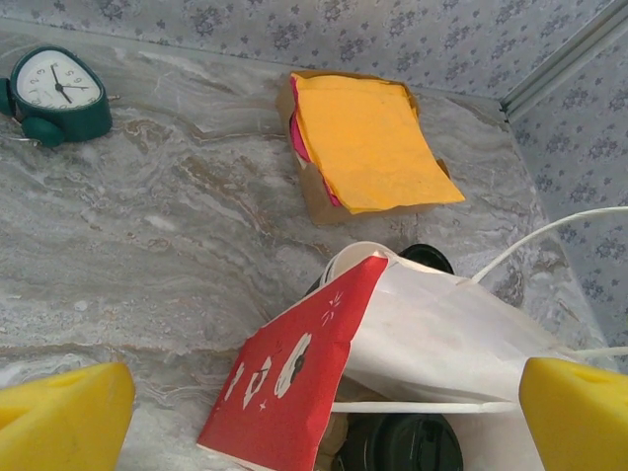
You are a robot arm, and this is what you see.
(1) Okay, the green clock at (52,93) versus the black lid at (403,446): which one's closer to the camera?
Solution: The black lid.
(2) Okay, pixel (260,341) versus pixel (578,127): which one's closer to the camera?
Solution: Pixel (260,341).
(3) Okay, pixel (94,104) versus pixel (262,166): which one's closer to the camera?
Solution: Pixel (94,104).
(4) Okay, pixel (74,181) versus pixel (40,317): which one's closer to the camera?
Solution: Pixel (40,317).
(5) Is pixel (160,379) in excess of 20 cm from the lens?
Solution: yes
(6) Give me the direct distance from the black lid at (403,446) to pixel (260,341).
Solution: Roughly 14.5 cm in a straight line.
